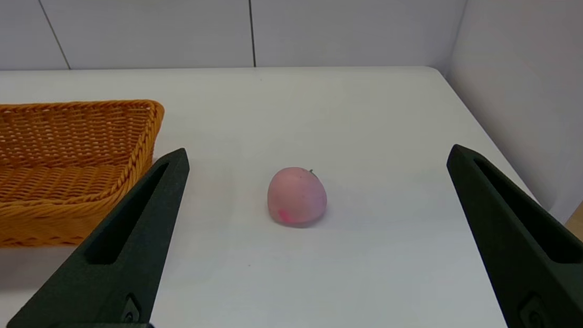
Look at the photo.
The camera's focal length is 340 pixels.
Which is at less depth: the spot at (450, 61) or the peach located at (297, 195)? The peach located at (297, 195).
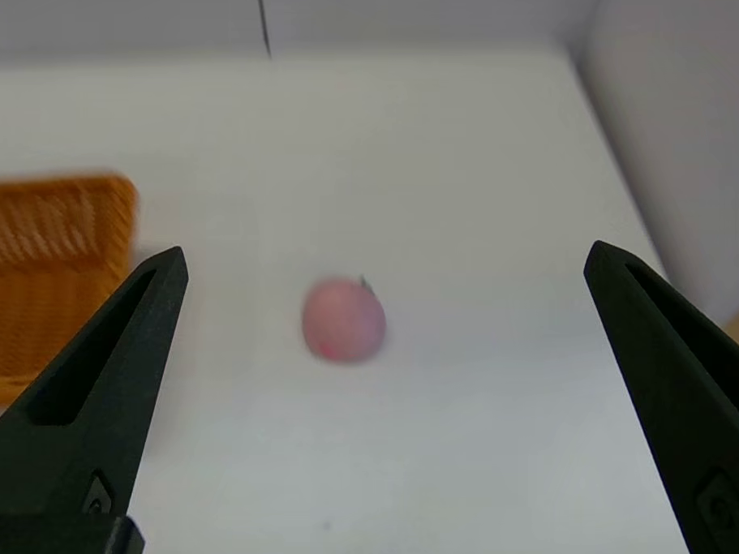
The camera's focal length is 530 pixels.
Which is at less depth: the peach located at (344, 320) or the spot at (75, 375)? The spot at (75, 375).
